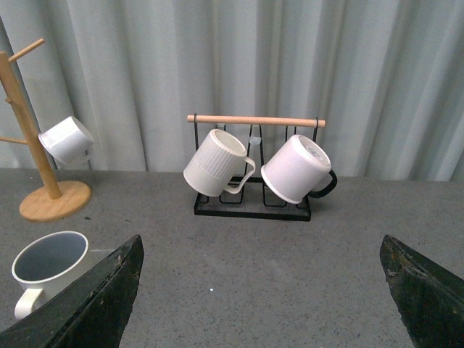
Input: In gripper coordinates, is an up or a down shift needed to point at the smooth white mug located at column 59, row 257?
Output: down
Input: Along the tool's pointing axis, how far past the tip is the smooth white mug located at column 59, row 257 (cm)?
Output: 20.2 centimeters
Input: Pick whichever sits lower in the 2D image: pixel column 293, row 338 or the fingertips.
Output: pixel column 293, row 338
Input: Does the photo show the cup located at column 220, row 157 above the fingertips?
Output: yes
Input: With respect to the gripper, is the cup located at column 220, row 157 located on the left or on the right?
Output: left
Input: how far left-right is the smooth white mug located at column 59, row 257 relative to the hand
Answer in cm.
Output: left: 24.2 centimeters
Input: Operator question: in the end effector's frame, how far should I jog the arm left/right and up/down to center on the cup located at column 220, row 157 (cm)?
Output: left: 3.0 centimeters, down: 14.1 centimeters
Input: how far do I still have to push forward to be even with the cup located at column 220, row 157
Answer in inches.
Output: 13.9 inches
